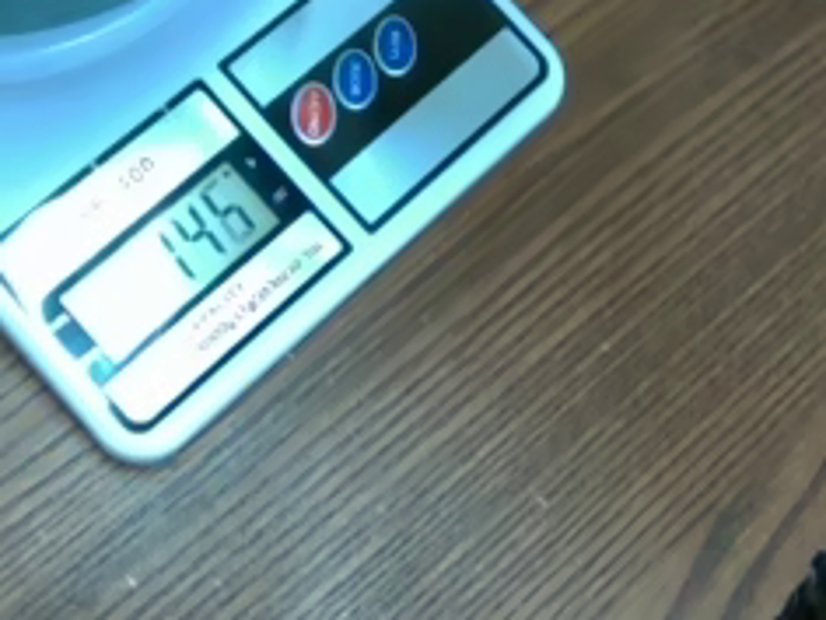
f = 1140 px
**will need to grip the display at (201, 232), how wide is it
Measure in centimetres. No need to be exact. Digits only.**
2

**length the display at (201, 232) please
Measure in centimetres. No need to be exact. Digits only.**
5

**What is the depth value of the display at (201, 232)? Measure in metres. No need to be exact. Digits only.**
0.27

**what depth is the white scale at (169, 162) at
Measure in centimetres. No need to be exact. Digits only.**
27

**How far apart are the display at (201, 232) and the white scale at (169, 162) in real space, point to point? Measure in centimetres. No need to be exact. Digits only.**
2

